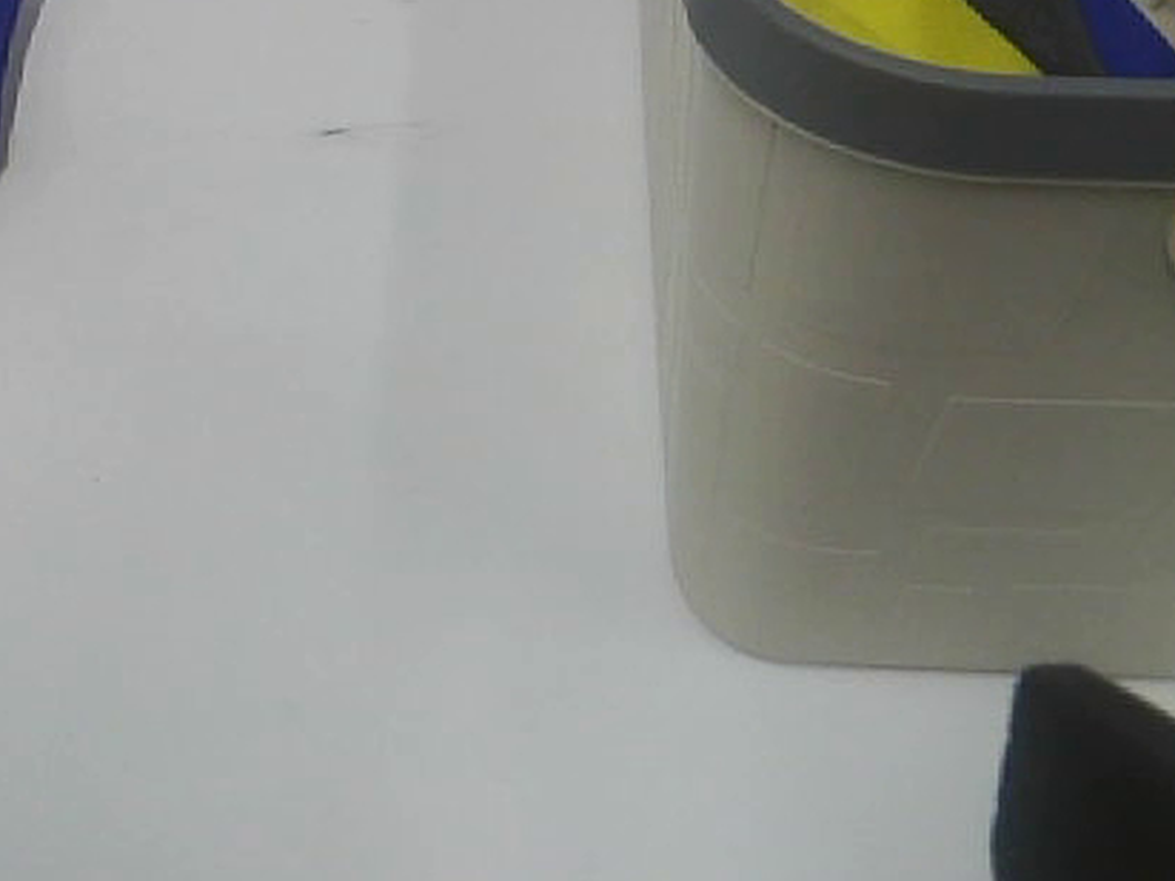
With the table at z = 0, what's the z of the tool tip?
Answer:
24.3 cm
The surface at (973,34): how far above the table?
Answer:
8.4 cm
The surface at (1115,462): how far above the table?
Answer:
11.2 cm
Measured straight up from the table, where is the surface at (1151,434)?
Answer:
12.3 cm
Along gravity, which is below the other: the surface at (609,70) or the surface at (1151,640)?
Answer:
The surface at (609,70)
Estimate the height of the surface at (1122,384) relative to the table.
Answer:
13.9 cm
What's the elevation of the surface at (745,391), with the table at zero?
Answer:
11.7 cm
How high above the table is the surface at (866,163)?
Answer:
19.3 cm
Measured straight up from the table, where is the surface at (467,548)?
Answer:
0.0 cm
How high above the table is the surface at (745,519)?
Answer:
7.1 cm
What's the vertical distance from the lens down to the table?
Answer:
35.6 cm
